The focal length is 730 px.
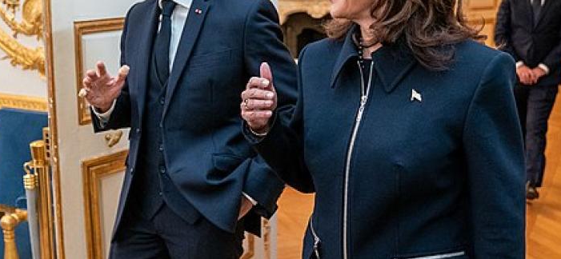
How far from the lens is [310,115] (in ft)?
4.79

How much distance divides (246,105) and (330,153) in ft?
0.60

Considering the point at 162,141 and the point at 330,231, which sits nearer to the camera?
the point at 330,231

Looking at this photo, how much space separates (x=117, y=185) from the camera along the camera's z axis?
251 cm

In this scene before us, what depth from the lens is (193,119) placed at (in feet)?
6.44

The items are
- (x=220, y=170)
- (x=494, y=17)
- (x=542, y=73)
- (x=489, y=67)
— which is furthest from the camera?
(x=494, y=17)

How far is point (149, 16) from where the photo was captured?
205 centimetres

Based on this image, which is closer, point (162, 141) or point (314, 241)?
point (314, 241)

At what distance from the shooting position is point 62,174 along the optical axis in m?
2.23

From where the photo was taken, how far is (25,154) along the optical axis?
3.10 metres

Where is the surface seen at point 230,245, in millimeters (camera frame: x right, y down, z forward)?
(-141, 327, 2063)

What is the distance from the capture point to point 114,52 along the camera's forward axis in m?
2.38

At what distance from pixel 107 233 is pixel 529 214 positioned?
3036mm

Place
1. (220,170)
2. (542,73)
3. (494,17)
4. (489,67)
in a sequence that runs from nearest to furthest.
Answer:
(489,67), (220,170), (542,73), (494,17)

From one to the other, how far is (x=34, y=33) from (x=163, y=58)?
55.4 inches

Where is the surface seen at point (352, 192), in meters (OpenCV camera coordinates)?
(0.13, 0.12, 1.37)

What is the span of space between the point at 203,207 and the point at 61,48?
0.67 metres

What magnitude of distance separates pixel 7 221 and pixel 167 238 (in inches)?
35.5

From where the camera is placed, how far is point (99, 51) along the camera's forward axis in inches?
91.1

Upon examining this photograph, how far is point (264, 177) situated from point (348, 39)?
0.65 metres

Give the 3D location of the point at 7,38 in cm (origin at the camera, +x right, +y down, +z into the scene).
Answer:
(-124, -41, 324)

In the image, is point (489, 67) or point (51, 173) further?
point (51, 173)

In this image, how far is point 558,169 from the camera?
5780 mm
